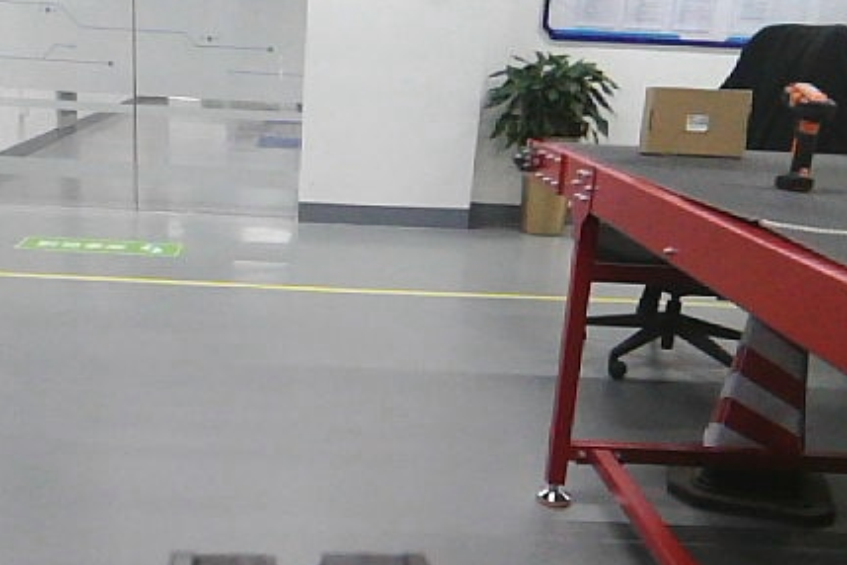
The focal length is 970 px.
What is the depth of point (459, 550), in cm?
201.9
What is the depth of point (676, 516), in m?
2.201
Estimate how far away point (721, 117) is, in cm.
227.6
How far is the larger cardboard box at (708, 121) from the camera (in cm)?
226.3
